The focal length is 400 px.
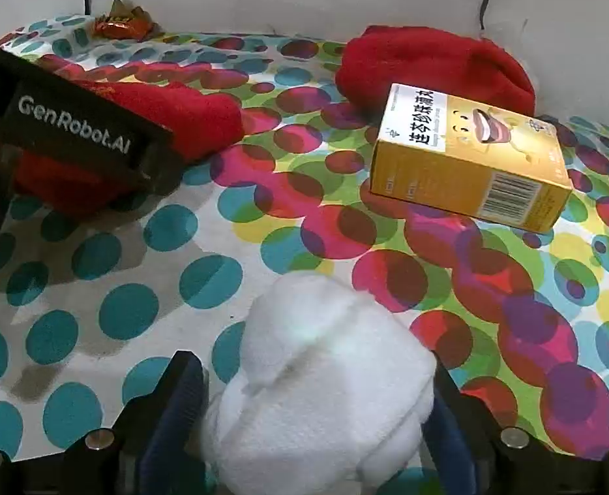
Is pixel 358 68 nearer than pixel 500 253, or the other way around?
pixel 500 253

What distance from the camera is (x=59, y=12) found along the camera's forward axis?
0.34 meters

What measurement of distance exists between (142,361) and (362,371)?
8.0cm

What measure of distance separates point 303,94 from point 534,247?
0.15 metres

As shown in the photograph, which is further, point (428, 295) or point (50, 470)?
point (428, 295)

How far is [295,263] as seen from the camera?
148mm

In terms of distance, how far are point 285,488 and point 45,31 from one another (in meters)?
0.43

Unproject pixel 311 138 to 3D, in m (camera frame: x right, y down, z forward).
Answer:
(0.003, -0.055, 0.197)

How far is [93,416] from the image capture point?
11.0cm

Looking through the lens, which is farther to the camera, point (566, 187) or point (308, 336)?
point (566, 187)

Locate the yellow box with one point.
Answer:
(468, 160)

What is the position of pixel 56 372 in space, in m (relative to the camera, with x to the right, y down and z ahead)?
(-0.088, 0.044, 0.118)

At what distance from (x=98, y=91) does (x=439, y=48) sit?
159 millimetres

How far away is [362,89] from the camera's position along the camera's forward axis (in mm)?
187

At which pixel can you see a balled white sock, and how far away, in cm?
[322, 399], 7.8 cm

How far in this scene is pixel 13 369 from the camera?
117 millimetres

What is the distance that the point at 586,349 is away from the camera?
12.1 centimetres

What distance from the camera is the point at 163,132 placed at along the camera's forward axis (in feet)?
0.35

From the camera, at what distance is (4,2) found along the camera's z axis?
1.118 feet
